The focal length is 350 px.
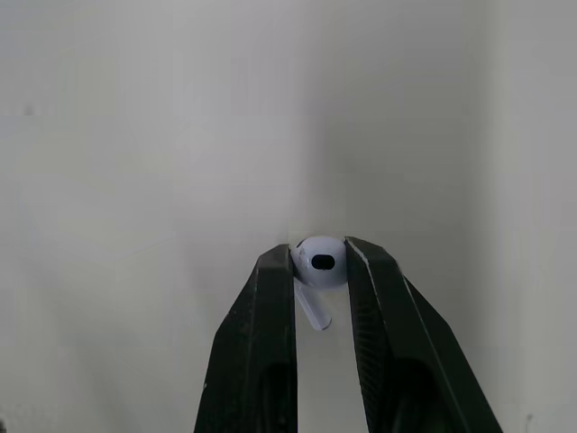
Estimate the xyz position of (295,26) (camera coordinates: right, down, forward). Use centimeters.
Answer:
(0.2, -5.2, 9.6)

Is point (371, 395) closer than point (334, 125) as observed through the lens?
Yes

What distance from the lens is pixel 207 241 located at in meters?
0.119

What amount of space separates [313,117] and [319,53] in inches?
0.69

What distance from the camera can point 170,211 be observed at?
11.7cm

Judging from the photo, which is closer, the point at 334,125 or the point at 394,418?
the point at 394,418

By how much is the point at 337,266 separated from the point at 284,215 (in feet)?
0.093

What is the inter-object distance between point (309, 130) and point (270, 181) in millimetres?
20

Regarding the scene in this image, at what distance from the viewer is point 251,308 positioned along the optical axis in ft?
0.230

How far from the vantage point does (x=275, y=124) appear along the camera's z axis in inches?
4.14

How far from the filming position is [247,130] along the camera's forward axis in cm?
10.6

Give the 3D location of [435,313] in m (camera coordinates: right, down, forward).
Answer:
(0.028, 0.018, 0.067)

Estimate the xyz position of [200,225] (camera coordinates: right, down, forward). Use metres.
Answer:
(-0.030, 0.002, 0.118)

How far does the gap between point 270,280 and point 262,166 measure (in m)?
0.046

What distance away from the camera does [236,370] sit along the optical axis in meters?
0.061

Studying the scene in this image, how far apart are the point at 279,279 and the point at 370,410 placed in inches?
1.26

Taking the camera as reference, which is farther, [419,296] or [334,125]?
[334,125]

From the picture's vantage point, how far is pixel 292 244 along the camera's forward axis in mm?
117

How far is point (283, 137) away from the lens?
0.106 meters

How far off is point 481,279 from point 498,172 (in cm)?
3.8

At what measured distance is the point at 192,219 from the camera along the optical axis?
117mm
